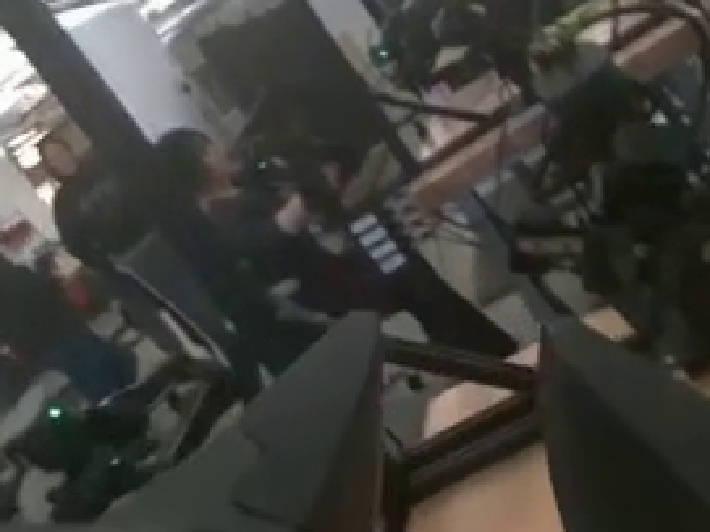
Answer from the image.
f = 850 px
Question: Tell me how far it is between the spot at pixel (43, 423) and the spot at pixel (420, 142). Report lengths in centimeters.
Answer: 168.0 centimeters

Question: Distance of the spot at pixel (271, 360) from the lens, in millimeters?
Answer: 821 millimeters

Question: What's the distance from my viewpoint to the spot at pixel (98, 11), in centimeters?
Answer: 430.6 centimeters

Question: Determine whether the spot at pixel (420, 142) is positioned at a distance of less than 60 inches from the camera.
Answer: nope

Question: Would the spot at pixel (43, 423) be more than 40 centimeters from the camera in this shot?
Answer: yep

